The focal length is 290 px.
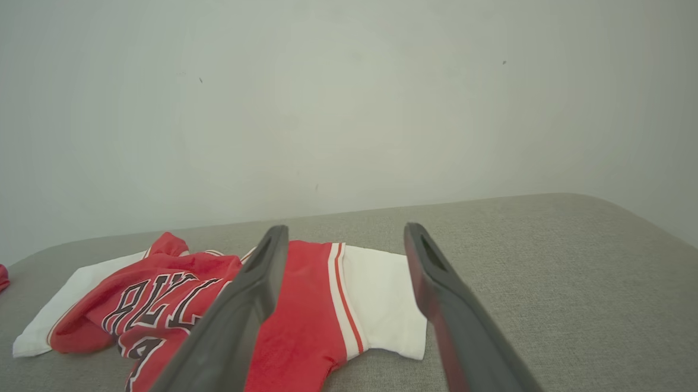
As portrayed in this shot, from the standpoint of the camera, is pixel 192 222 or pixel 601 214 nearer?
pixel 601 214

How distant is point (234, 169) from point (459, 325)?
63.9 cm

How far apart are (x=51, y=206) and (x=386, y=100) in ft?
2.796

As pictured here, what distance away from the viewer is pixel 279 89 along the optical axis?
1.900 ft

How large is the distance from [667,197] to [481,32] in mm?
510

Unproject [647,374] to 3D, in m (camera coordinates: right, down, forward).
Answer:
(0.201, 0.119, 0.169)

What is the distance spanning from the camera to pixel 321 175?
62.5 cm

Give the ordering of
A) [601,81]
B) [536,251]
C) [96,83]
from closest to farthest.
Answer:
[536,251]
[601,81]
[96,83]

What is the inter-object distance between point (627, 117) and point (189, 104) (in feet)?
2.751

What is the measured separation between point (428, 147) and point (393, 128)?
0.264 feet

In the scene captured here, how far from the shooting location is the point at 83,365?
0.242m

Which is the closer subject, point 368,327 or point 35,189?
point 368,327

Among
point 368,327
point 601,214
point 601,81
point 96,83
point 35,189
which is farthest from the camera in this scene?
point 35,189

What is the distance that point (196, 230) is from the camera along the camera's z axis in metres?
0.498

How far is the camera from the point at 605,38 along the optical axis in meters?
0.494

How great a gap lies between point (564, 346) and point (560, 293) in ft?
0.197

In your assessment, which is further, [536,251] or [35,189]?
[35,189]

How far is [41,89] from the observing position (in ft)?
2.044

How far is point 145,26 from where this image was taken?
567 mm

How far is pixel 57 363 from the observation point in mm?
247

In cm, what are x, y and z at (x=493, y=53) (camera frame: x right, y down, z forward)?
(25.3, -25.0, 52.3)

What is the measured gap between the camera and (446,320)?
70mm

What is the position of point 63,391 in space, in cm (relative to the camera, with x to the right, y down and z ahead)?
(-24.0, 16.2, 22.1)
